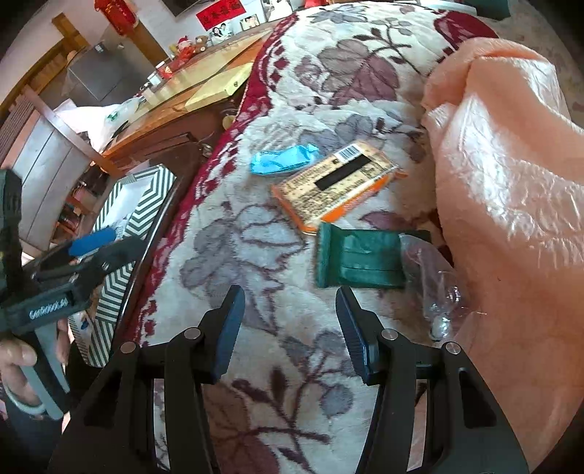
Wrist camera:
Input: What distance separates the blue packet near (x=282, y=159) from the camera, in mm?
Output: Its depth is about 208 mm.
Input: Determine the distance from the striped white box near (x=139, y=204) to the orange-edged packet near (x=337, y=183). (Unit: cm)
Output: The distance is about 26 cm.
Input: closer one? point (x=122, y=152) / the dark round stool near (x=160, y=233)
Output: Pretty sure it's the dark round stool near (x=160, y=233).
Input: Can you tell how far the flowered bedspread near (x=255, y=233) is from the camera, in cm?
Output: I'd say 22 cm.
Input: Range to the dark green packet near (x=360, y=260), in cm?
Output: Its depth is about 17 cm.
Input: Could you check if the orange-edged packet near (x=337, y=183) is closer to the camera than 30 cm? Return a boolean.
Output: true
